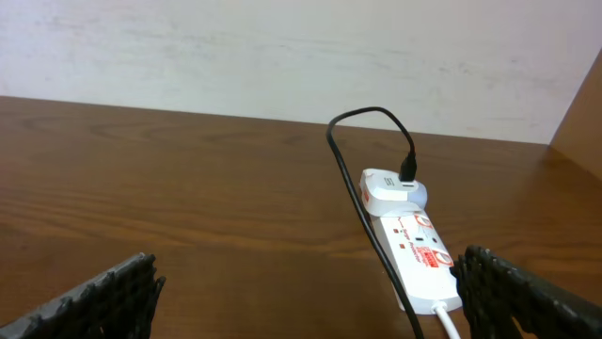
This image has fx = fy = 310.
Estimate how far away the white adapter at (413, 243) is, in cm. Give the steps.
Actual size ~ 15.9 cm
Opposite edges: (384, 170), (440, 310)
Apparent size = sqrt((440 - 384)**2 + (310 - 170)**2) = 151 px
Depth = focal length * actual size / apparent size = 310 * 15.9 / 151 = 32.6 cm
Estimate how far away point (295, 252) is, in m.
0.322
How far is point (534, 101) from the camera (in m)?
0.611
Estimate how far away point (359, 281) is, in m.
0.300
